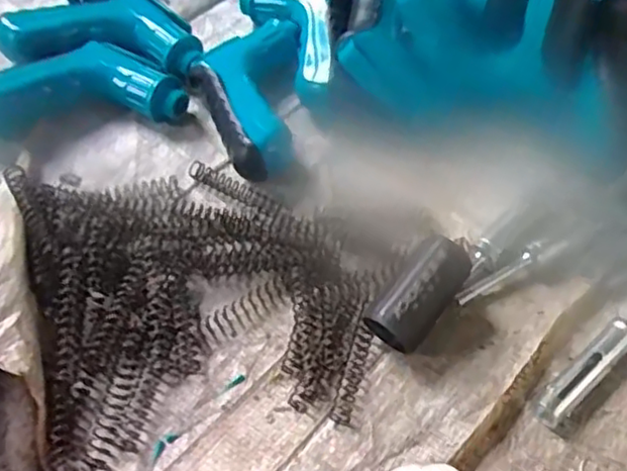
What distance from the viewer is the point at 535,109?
1.458ft

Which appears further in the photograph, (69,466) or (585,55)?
(585,55)

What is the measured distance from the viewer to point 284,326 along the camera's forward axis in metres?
0.395

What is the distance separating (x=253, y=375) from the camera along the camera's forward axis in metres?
0.377

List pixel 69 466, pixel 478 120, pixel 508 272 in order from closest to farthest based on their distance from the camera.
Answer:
pixel 69 466 < pixel 508 272 < pixel 478 120

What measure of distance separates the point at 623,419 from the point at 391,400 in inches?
5.01

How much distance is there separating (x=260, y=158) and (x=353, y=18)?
0.407 feet

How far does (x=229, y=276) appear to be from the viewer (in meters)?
0.413

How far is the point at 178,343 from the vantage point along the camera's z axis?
0.384 m

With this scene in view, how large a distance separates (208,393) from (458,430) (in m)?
0.136

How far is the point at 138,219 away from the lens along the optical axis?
1.405 feet

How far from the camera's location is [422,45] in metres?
0.471

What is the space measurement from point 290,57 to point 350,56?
0.217ft

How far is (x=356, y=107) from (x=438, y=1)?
3.54 inches

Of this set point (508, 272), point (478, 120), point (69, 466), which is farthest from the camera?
point (478, 120)

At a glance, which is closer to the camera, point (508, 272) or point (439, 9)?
point (508, 272)

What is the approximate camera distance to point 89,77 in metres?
0.486

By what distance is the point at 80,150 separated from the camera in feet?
1.595

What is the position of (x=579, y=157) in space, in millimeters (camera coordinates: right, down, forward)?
(174, -52, 439)

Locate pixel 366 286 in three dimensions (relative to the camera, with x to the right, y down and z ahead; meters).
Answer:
(0.031, 0.030, 0.404)

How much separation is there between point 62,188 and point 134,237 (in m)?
0.058

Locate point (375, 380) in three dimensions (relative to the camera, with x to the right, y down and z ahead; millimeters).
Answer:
(34, 80, 369)

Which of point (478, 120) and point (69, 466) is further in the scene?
point (478, 120)
